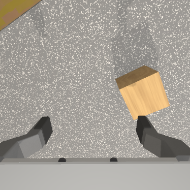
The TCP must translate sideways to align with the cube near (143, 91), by 64 millimeters to the right.
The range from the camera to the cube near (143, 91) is 159 millimeters.
